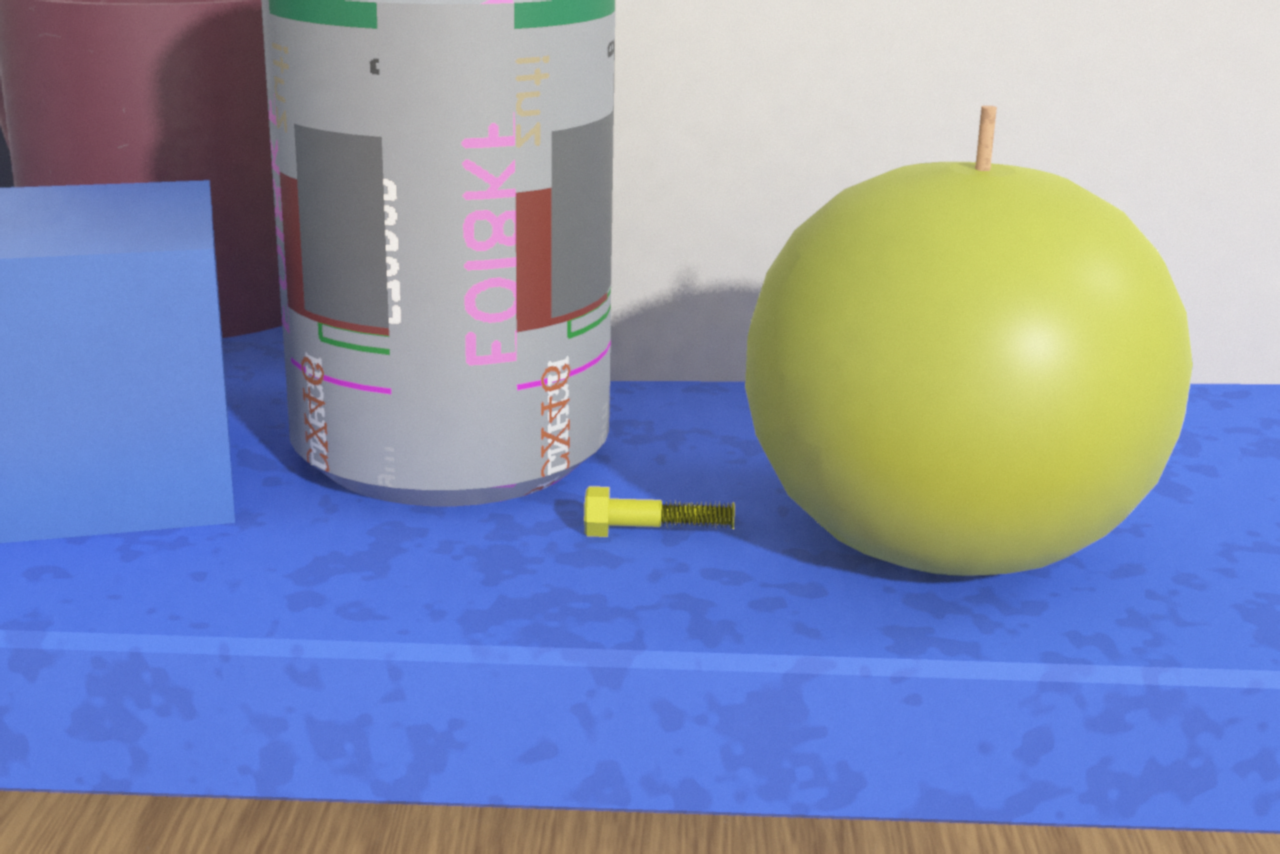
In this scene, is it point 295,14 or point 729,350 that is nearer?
point 295,14

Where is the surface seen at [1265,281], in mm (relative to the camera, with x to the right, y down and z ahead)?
(141, -33, 362)

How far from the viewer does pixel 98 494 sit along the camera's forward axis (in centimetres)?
28.2

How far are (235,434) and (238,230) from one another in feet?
0.229

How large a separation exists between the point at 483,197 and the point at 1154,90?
158 millimetres

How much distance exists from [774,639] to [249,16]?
7.89 inches

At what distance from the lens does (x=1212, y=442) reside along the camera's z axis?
13.26 inches

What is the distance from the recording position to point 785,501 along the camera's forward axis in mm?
304

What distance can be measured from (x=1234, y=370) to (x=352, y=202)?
210mm

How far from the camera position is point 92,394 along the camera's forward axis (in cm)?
27.5

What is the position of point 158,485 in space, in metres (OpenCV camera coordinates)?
(-0.085, 0.010, 0.284)

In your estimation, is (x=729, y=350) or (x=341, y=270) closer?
(x=341, y=270)

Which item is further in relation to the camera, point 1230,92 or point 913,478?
point 1230,92

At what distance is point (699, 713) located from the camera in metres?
0.252

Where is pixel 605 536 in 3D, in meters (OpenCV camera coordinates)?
(-0.006, 0.020, 0.288)

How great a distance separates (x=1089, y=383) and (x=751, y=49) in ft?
0.424

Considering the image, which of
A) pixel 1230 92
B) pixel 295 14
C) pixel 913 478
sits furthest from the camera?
pixel 1230 92

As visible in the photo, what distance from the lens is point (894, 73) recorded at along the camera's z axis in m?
0.341

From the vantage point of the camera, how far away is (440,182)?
0.270 meters

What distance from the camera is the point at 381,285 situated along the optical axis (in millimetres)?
278

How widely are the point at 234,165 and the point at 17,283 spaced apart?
11.4 cm

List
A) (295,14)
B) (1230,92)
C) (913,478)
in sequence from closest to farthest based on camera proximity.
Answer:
(913,478), (295,14), (1230,92)

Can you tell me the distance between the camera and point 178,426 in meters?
0.281
